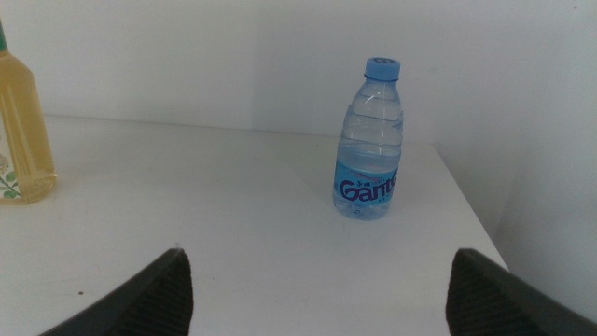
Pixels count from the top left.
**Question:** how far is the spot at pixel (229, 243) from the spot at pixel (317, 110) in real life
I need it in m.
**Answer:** 0.286 m

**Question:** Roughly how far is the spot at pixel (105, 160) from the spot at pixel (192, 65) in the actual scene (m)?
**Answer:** 0.173 m

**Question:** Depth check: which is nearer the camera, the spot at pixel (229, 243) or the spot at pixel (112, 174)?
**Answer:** the spot at pixel (229, 243)

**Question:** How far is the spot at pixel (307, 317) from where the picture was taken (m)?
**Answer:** 0.321 m

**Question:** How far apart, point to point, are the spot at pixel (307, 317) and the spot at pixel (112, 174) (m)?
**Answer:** 0.299 m

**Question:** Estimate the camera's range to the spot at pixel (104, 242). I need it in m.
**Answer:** 0.382 m

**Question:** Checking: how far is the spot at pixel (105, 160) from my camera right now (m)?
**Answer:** 0.522 m

